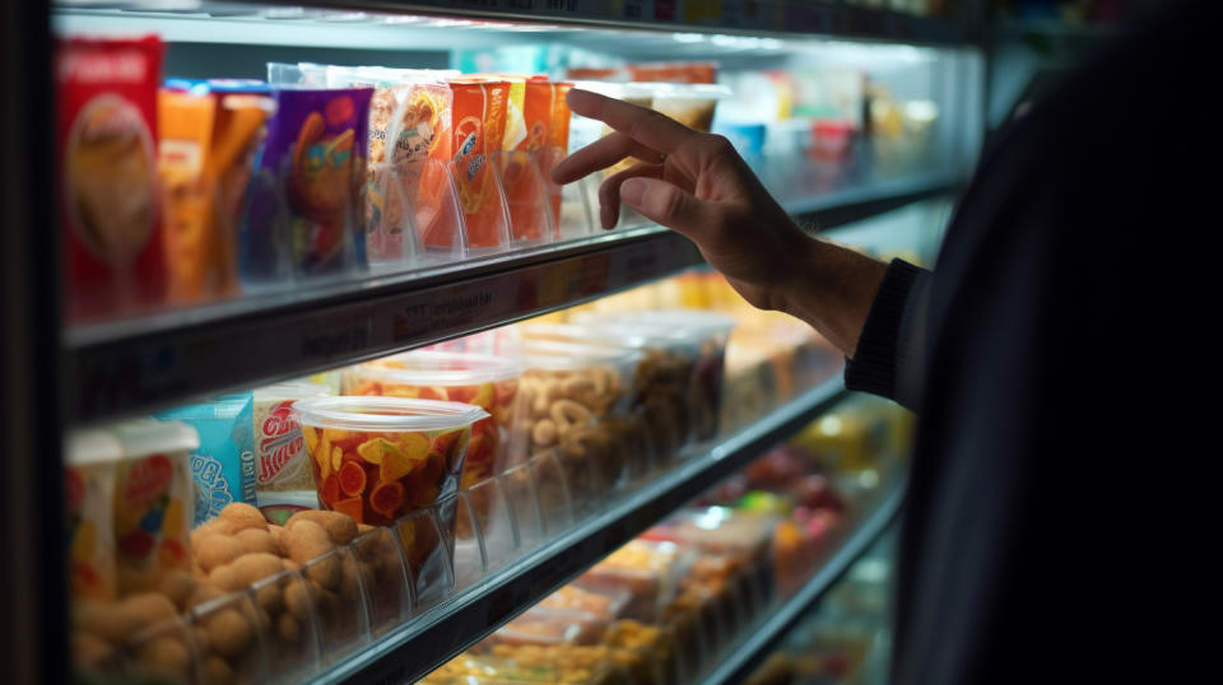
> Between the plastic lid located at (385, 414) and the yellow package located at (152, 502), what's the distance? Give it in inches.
10.9 inches
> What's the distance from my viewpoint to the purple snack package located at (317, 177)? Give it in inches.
44.4 inches
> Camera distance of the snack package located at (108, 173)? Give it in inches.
38.6 inches
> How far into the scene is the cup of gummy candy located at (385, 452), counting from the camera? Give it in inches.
51.0 inches
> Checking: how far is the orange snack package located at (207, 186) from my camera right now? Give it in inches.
41.4 inches
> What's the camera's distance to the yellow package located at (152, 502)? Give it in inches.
43.4 inches
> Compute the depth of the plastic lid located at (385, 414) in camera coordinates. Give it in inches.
53.3 inches
